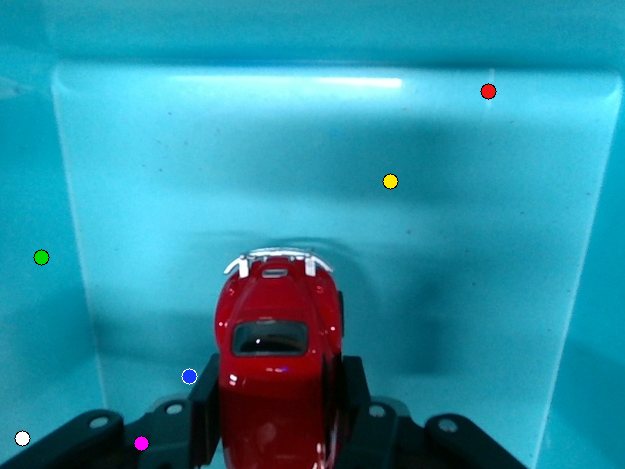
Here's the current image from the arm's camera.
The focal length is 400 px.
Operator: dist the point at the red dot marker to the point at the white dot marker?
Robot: 22.1 cm
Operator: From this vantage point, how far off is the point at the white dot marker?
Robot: 15.3 cm
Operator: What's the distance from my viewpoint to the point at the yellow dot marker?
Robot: 16.1 cm
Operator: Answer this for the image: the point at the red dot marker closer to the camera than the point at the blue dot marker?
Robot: yes
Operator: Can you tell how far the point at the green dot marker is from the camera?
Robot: 15.7 cm
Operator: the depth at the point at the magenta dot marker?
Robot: 10.6 cm
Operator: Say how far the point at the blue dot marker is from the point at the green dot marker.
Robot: 8.5 cm
